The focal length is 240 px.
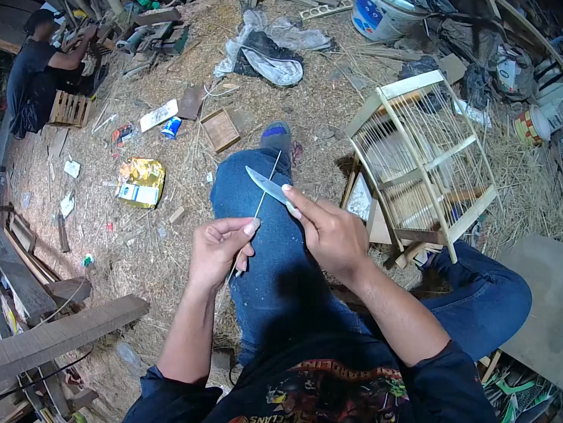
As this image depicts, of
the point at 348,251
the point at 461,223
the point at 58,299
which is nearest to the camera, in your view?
the point at 348,251

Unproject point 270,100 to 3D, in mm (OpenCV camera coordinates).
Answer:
(-36, -442, 862)

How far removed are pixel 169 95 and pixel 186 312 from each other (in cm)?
98.9

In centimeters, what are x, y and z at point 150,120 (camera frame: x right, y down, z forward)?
(-61.0, -44.6, 93.5)

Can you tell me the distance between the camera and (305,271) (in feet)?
1.320

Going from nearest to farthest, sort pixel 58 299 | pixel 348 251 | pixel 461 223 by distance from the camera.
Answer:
pixel 348 251
pixel 461 223
pixel 58 299

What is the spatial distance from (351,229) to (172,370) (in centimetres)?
36.2

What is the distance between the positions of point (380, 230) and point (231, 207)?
0.431 meters

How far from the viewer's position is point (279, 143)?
829mm

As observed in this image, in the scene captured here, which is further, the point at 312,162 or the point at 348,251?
the point at 312,162

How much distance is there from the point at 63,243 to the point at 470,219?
71.72 inches

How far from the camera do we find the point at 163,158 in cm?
92.8

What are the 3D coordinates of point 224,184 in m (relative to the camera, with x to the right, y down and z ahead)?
(-0.089, -0.043, 0.361)

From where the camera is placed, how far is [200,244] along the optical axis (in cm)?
31.4

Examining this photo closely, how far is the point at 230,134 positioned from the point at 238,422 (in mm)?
893

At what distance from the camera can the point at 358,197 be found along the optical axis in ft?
2.043

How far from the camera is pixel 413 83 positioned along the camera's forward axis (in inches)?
14.01

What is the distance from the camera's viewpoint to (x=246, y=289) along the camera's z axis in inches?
15.08

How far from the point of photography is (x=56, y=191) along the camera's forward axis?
1.040 meters

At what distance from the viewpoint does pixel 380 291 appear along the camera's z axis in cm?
29.9

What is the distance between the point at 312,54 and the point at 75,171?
144.1cm

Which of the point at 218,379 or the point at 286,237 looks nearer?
the point at 286,237

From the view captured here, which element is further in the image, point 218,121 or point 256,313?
point 218,121
